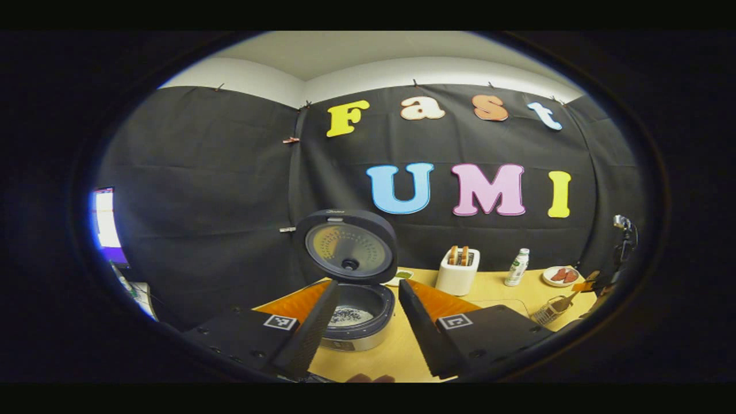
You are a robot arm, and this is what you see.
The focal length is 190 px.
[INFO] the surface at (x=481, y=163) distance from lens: 0.71 meters
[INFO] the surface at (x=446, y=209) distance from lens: 0.80 meters
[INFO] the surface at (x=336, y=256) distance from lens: 0.47 meters
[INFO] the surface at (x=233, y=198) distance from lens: 0.83 meters
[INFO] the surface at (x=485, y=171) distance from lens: 0.70 meters
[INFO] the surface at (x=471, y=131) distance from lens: 0.71 meters
